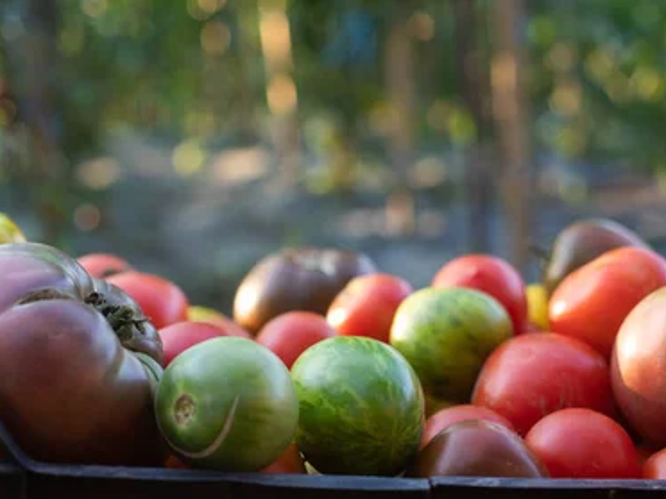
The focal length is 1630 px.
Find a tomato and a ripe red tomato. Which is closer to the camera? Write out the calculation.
Tomato: at (52, 358), depth ≈ 65.0 cm
Ripe red tomato: at (543, 380), depth ≈ 83.1 cm
Compare the depths: 65.0 < 83.1
Answer: tomato
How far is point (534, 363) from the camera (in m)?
0.840
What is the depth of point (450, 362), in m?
0.897
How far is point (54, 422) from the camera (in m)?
0.649
